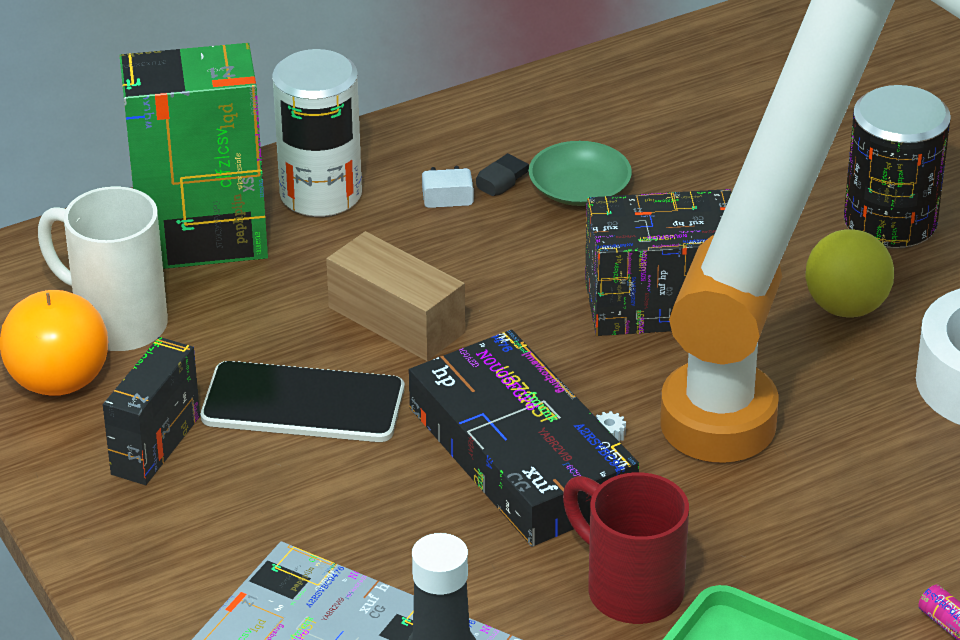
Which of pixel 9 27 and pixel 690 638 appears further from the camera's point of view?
pixel 9 27

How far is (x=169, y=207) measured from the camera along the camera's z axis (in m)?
2.178

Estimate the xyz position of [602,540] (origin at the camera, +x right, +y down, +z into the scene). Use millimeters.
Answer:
(81, 146, 1881)

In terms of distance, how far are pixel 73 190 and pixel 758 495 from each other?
67.59 inches

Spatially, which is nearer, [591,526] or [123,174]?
[591,526]

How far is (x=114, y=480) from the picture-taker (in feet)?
6.650

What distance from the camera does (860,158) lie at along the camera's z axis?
219.2 centimetres

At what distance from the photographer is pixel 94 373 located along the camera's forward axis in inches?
81.89

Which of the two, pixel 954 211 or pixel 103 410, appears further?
pixel 954 211

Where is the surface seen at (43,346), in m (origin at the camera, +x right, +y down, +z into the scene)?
(-0.315, 0.019, 2.050)

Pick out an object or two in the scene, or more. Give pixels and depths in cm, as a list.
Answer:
- box [516,431]: 200.6 cm
- plug [447,187]: 226.3 cm

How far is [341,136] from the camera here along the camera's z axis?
7.280ft

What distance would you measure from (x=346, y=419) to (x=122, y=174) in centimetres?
157.3

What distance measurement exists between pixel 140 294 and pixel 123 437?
0.496ft

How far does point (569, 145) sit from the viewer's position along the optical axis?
7.587 ft

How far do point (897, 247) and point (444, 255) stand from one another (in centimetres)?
35.5

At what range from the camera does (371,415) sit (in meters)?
2.068

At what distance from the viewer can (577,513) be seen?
195.0cm
